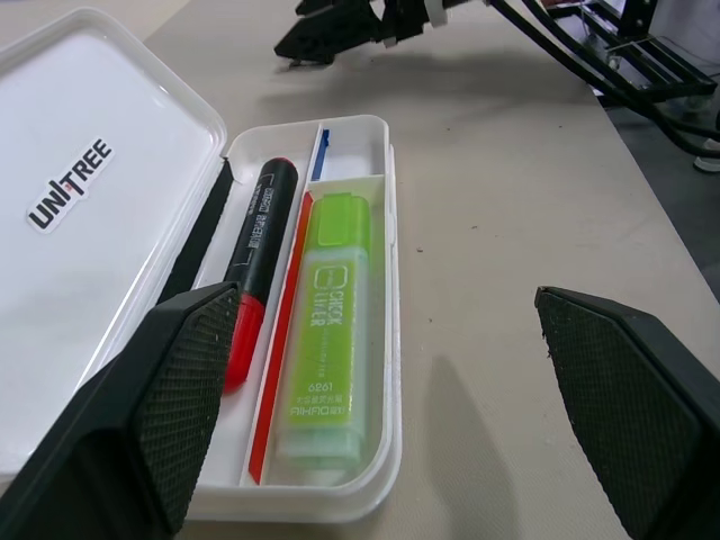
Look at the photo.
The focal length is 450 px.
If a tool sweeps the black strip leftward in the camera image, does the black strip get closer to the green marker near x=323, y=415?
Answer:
no
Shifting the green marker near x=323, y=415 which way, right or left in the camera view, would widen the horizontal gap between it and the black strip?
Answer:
right
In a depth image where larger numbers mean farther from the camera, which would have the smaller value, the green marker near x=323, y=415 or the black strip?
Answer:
the green marker
